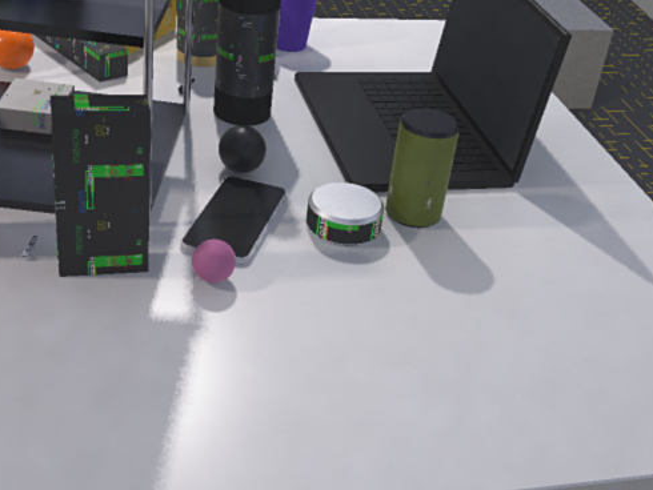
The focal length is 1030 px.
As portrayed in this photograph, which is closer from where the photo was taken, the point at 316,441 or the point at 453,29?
the point at 316,441

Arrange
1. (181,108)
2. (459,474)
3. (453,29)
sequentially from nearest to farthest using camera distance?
1. (459,474)
2. (181,108)
3. (453,29)

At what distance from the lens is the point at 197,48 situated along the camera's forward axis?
1456mm

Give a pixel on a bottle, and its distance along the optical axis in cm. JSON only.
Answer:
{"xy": [248, 17], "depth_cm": 125.8}

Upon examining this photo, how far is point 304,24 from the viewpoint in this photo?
5.025ft

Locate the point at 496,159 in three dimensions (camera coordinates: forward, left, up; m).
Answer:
(1.315, -0.216, 0.109)

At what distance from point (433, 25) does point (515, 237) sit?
2.075ft

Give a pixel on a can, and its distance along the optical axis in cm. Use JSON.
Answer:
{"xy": [344, 213], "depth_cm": 111.9}

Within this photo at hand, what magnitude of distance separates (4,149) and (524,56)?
627mm

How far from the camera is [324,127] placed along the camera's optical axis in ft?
4.38

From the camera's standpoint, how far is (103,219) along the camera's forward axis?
999mm

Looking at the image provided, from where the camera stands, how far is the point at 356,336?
3.278ft

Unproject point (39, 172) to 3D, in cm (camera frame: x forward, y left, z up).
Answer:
(116.4, 32.3, 8.2)

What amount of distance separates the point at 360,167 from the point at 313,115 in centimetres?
15.0

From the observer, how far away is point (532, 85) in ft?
4.07

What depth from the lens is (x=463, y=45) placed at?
1.42 metres

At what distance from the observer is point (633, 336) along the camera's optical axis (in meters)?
1.05

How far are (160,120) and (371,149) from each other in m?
0.27
